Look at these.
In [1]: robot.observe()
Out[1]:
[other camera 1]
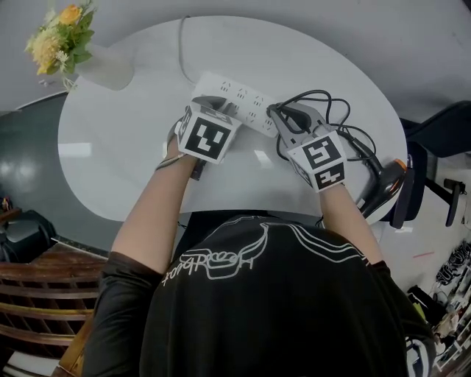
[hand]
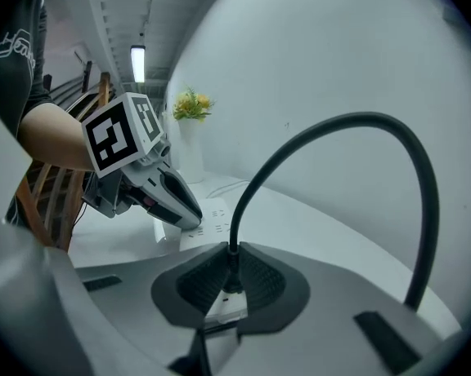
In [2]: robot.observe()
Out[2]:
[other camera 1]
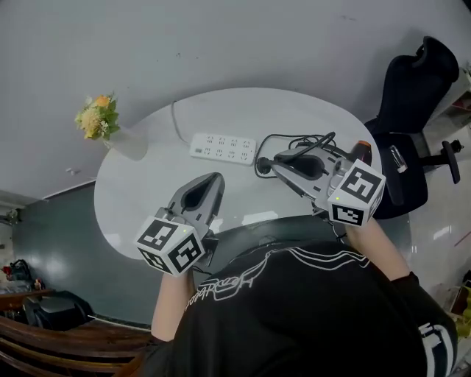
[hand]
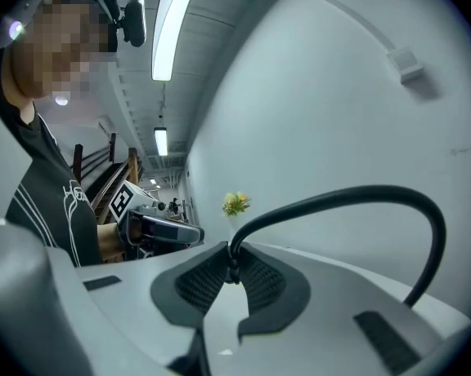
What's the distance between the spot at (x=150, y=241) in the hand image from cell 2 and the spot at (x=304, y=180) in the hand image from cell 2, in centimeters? About 56.8cm.
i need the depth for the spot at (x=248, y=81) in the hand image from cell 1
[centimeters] About 41.3cm.
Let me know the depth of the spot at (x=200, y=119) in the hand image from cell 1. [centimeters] About 39.1cm.
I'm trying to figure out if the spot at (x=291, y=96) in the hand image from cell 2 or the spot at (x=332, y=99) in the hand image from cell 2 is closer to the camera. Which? The spot at (x=332, y=99) in the hand image from cell 2.
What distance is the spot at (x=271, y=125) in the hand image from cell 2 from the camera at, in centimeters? About 61.0cm.
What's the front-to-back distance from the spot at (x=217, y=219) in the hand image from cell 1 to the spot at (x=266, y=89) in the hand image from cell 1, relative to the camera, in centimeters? About 14.2cm.
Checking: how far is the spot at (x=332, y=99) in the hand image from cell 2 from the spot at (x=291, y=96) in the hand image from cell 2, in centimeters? About 20.0cm.
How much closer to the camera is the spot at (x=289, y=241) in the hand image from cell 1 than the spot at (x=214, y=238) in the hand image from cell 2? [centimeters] 165.3cm.
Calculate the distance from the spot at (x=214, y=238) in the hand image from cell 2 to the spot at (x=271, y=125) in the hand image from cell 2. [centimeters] About 177.0cm.
